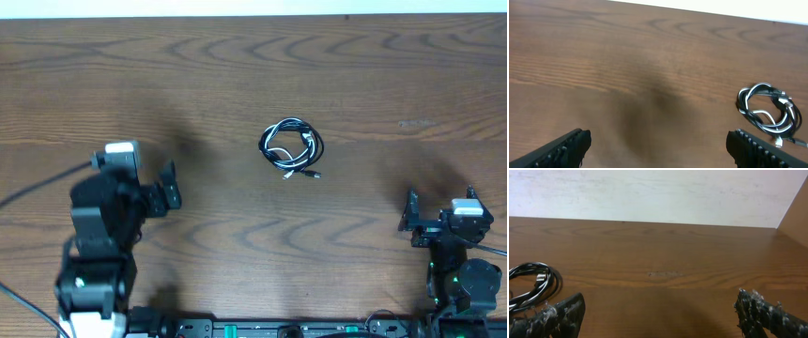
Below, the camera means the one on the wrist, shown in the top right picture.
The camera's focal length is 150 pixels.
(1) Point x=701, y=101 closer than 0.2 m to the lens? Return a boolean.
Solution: False
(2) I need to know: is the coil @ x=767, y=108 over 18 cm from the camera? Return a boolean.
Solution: True
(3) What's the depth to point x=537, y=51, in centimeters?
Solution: Looks like 37.7 cm.
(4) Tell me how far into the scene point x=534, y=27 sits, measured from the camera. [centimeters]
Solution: I'd estimate 42.0 cm.
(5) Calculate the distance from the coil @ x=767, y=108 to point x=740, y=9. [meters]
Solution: Best guess: 0.356 m.
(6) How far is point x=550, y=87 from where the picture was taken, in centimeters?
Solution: The camera is 33.0 cm from point x=550, y=87.
